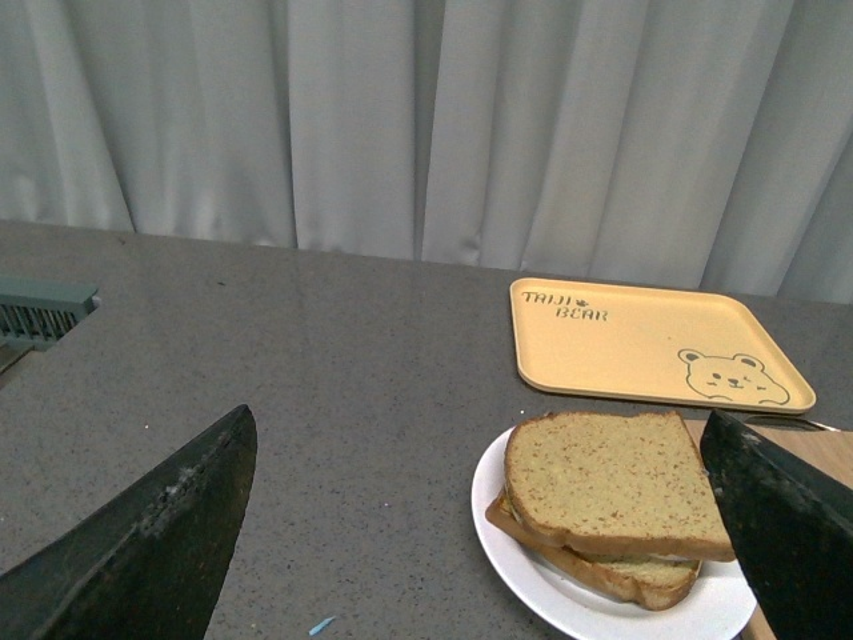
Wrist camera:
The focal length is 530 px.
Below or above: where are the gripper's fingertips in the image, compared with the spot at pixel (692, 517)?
above
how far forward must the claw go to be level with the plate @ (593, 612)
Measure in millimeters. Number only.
115
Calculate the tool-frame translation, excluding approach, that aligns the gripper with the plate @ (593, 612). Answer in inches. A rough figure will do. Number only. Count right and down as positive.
4, 10
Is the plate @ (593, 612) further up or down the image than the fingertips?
down
